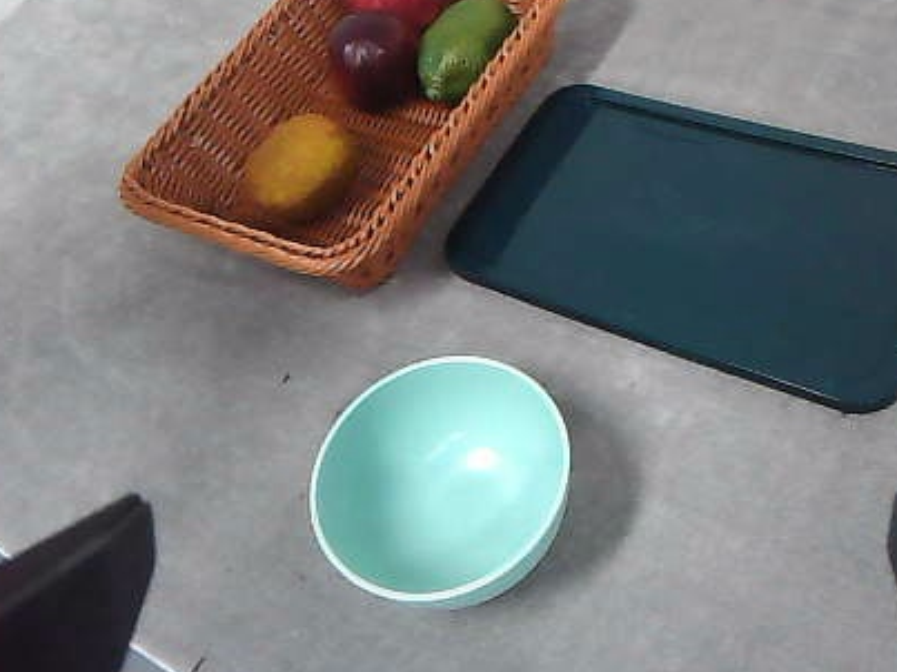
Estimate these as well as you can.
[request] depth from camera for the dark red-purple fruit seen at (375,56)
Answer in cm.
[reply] 63.2 centimetres
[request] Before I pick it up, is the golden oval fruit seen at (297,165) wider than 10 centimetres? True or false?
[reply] false
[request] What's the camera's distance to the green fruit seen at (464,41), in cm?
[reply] 61.9 centimetres
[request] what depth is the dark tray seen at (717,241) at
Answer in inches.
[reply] 21.9 inches
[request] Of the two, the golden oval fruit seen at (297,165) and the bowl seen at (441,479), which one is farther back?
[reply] the golden oval fruit
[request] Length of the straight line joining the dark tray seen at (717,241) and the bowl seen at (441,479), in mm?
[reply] 200 millimetres
